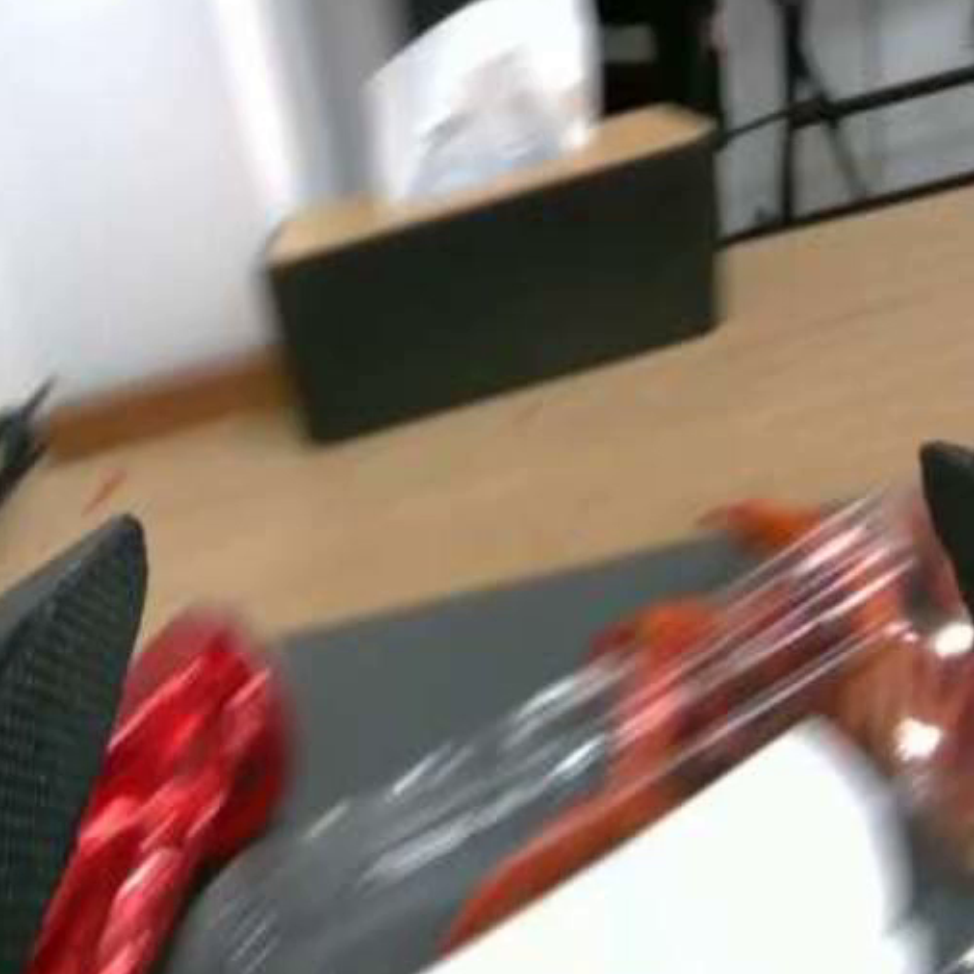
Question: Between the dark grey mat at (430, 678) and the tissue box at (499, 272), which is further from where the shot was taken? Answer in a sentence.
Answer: The tissue box is the more distant one.

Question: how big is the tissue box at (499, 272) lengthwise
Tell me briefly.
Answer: Maybe 23.9cm.

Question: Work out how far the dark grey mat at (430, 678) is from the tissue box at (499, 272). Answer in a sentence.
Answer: I get 20.1cm.

